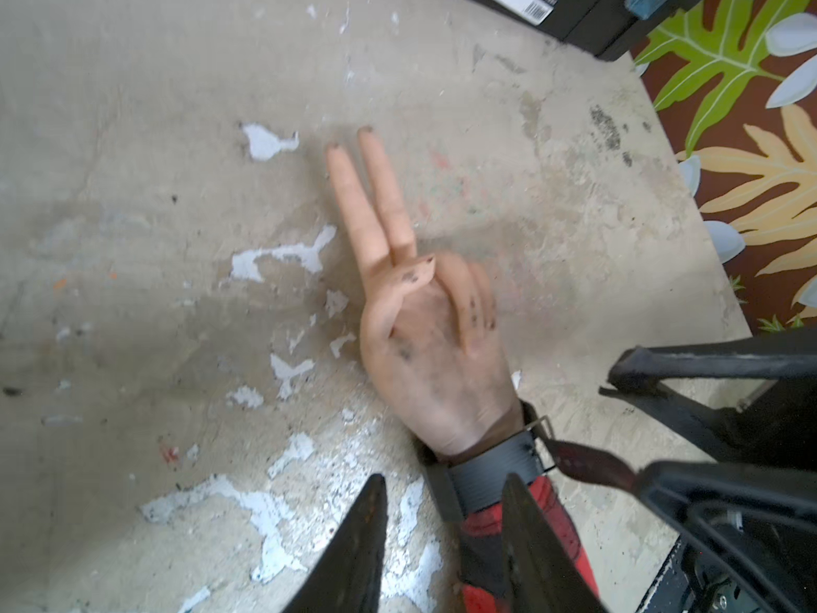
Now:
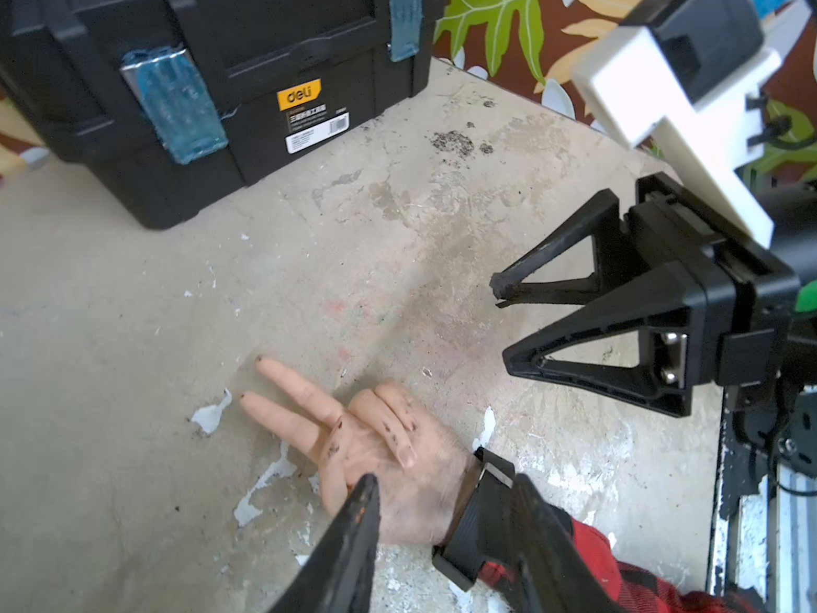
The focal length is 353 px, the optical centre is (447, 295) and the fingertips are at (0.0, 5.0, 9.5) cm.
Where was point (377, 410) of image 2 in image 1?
[468, 281]
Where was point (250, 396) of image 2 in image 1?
[342, 155]
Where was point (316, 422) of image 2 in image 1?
[388, 242]
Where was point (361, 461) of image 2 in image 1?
[417, 315]
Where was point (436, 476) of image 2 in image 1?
[483, 389]
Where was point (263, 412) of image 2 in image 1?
[346, 181]
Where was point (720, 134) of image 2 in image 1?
out of view
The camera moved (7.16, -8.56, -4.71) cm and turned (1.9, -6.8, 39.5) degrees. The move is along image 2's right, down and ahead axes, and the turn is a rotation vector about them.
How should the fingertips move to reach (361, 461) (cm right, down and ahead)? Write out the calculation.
In image 1: (417, 315)
Lens distortion: small
With the camera's turn undone = (417, 315) rotated by (-1.9, 6.8, -39.5) degrees = (479, 327)
Parallax in y = 327 - 461 = -134 px
Pixels from centre = 327 - 295 = 32 px
Depth = (focal length * move down - pixels from centre * move ahead) / parallax = (353 * (-8.56) - 32 * (-4.71)) / (-134) = (-3021.68 - (-150.72)) / (-134) = -2870.96 / (-134) = 21.4 cm
Right of the camera ≈ -5.2 cm
Down from the camera ≈ 9.4 cm
From the fingertips = (right, down, depth) - fingertips = (-5.2, 9.4, 21.4) - (0.0, 5.0, 9.5) = (-5.2, 4.4, 11.9) cm
Between the fingers? no
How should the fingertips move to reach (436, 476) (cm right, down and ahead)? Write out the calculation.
In image 1: (483, 389)
Lens distortion: small
With the camera's turn undone = (483, 389) rotated by (-1.9, 6.8, -39.5) degrees = (581, 343)
Parallax in x = 581 - 436 = 145 px
Pixels from centre = 581 - 447 = 134 px
Depth = (focal length * move right - pixels from centre * move ahead) / parallax = (353 * 7.16 - 134 * (-4.71)) / 145 = (2527.48 - (-631.14)) / 145 = 3158.62 / 145 = 21.8 cm
Right of the camera ≈ -0.7 cm
Down from the camera ≈ 10.5 cm
From the fingertips = (right, down, depth) - fingertips = (-0.7, 10.5, 21.8) - (0.0, 5.0, 9.5) = (-0.7, 5.5, 12.3) cm
Between the fingers? no
